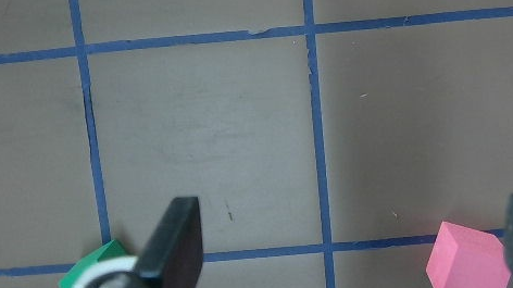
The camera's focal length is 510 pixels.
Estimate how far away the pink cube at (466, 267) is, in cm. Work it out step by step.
Physical span ≈ 8.1 cm
Opposite edges: (430, 257), (509, 280)
Apparent span = √((509 - 430)² + (280 - 257)²) = 82 px
Depth = focal length · physical span / apparent span = 510 · 8.1 / 82 = 50.4 cm
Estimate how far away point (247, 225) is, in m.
0.550
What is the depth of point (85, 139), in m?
0.538
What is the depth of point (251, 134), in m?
0.537
